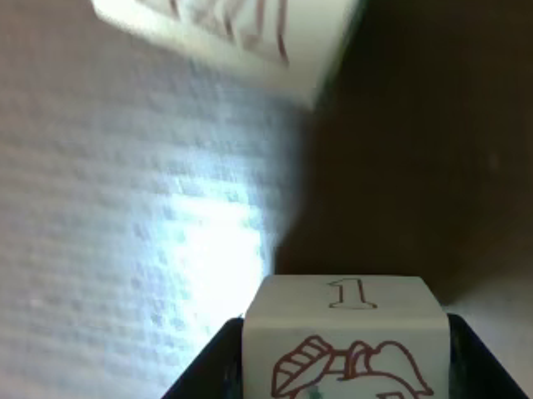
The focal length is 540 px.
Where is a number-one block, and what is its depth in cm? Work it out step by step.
Location: (345, 333)
Endpoints: (244, 374), (447, 374)
Apparent span = 447 - 244 = 203 px
Physical span: about 3.0 cm
Depth = focal length * physical span / apparent span = 540 * 3.0 / 203 = 8.0 cm
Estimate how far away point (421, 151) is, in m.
0.098
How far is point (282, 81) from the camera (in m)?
0.067
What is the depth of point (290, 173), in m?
0.102
